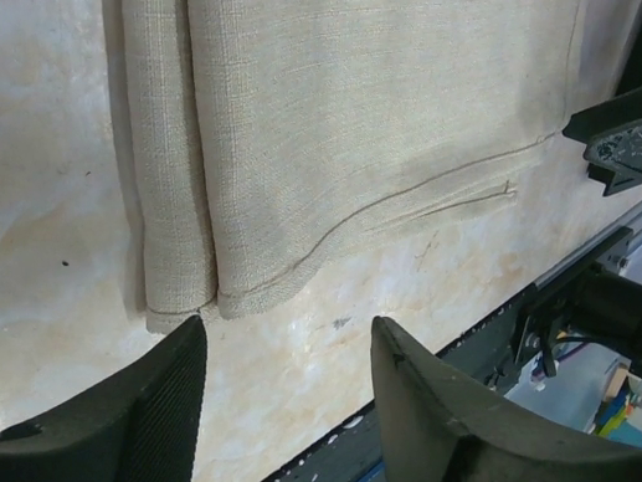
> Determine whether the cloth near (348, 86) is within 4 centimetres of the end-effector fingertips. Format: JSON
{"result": false}
